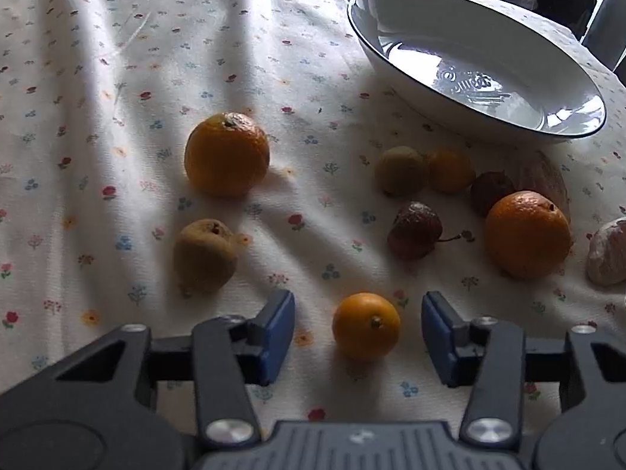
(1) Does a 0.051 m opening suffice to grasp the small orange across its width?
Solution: yes
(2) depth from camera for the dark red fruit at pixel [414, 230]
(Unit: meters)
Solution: 0.180 m
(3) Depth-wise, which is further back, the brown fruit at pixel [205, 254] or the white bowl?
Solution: the white bowl
